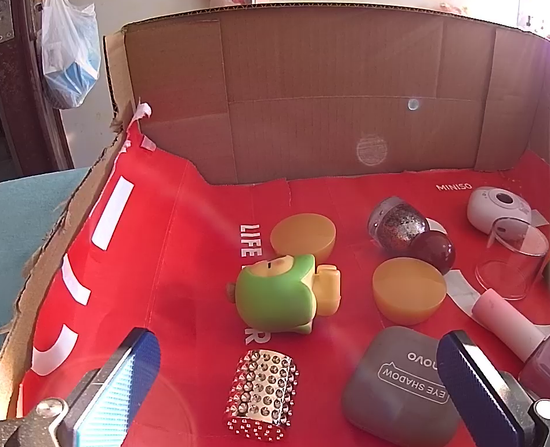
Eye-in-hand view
> Measure the straight-line distance from the grey eye-shadow case at (401, 388) to pixel (300, 434).
4.3cm
> What distance is there between the green toy at (278, 295) and pixel (303, 279)?
1.2cm
> How far does the grey eye-shadow case at (401, 388) lie from the point of view of this shot?
11.7cm
> Let me know the depth of the green toy at (278, 295).
14.5cm
> In terms of depth, which comes first from the camera: pixel (281, 49) or pixel (25, 224)?
pixel (281, 49)
